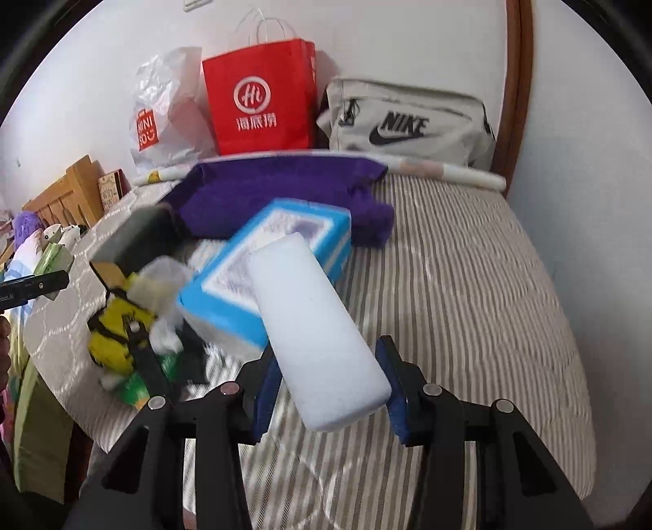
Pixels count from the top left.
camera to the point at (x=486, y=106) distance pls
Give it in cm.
43.8 centimetres
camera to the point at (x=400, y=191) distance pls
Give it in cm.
39.4 centimetres
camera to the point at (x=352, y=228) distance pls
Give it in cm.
27.1 centimetres
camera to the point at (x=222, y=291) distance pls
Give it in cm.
16.9 centimetres
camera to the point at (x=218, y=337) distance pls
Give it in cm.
16.8 centimetres
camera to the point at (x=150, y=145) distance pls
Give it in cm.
42.2 centimetres
